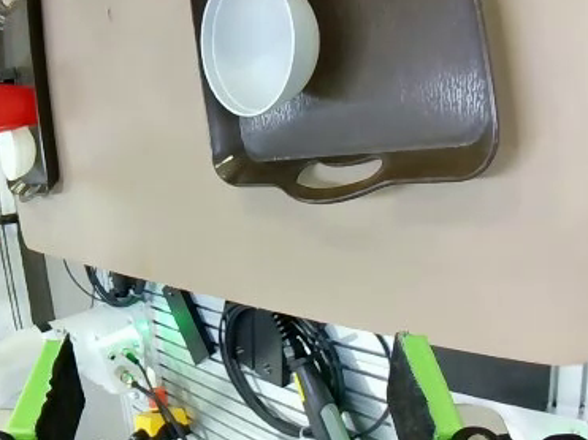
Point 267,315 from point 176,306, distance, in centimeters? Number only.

25.3

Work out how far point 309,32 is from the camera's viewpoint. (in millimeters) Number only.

392

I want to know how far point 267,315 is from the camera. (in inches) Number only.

30.8

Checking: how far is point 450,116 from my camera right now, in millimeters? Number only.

367

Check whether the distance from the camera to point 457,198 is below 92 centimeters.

Yes.

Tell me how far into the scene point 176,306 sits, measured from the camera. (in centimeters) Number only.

97.2

